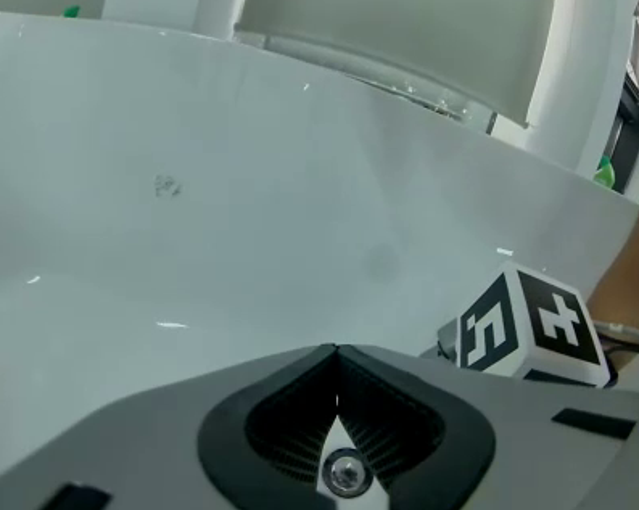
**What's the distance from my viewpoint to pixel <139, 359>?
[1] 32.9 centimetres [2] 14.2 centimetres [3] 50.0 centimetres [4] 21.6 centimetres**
1

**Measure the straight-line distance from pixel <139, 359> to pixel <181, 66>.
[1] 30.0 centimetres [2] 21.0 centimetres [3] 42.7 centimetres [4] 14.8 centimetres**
3

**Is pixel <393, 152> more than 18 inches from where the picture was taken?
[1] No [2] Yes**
1

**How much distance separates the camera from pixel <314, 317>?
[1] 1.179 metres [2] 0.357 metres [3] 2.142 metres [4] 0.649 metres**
2

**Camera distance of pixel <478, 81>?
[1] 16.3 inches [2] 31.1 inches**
1

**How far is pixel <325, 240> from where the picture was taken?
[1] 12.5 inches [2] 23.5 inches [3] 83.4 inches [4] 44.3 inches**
1

